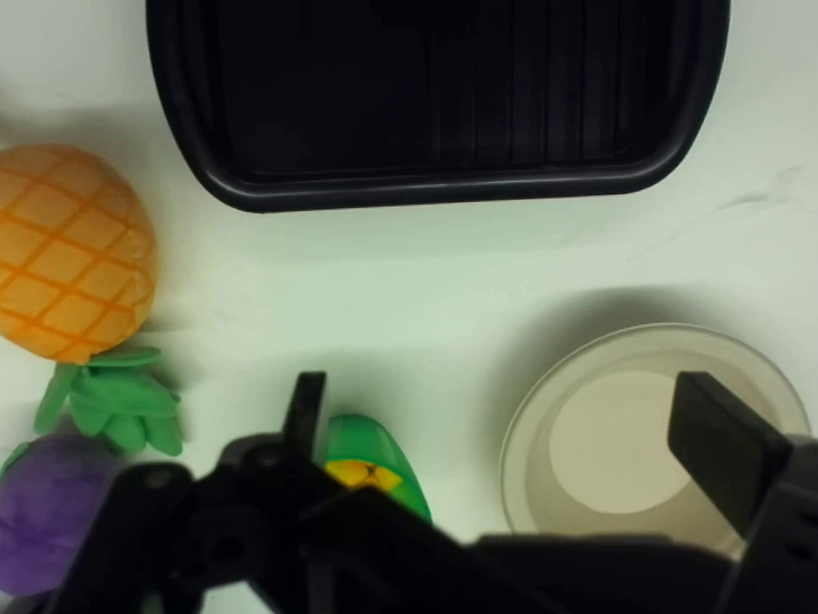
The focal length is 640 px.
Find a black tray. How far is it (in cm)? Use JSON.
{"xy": [439, 194], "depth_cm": 30.3}
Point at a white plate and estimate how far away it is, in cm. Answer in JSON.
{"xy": [611, 443], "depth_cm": 36.2}
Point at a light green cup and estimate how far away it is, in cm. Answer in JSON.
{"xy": [373, 439], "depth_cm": 31.5}
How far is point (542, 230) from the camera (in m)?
0.329
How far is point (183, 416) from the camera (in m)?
0.357
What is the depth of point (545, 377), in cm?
31.9
